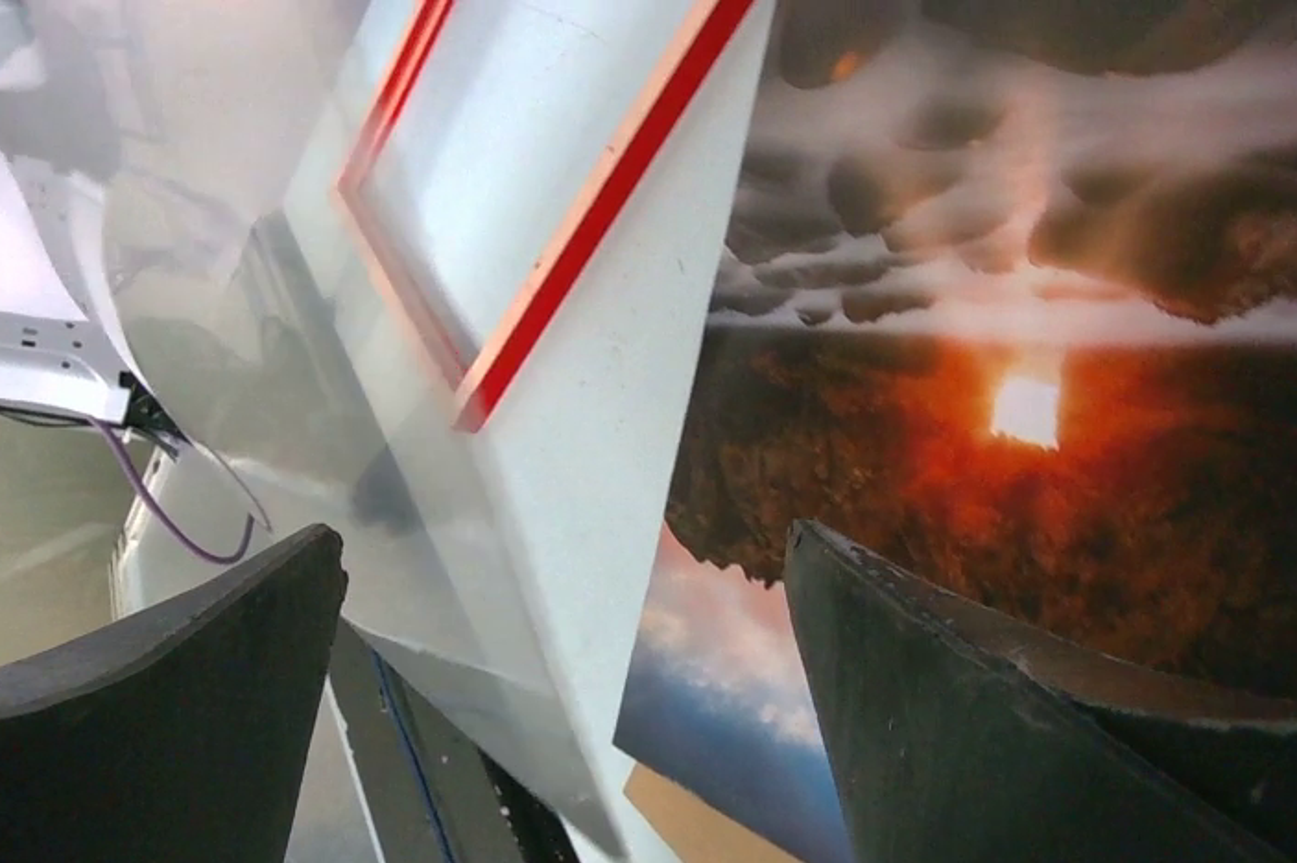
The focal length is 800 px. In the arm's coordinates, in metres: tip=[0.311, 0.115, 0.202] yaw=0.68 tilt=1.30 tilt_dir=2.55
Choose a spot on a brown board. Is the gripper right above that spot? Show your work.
Brown board: pixel (718, 839)
Where the gripper would land: (952, 603)
Error right in the image ≈ -0.107 m
Error up in the image ≈ -0.090 m
Image right, in the arm's axes = (cos(yaw), sin(yaw)) = (cos(0.68), sin(0.68)) = (0.778, 0.629)
Image up, in the arm's axes = (-sin(yaw), cos(yaw)) = (-0.629, 0.778)
Move = error right × image right + error up × image up = -0.107 × (0.778, 0.629) + (-0.090) × (-0.629, 0.778) = (-0.027, -0.137) m
Goal = tip + move = (0.311, 0.115) + (-0.027, -0.137) = (0.284, -0.022) m
Distance to move = √((-0.027)² + (-0.137)²) = 0.140 m
Lined up (within 0.02 m)? 0.140 ≥ 0.02, so no
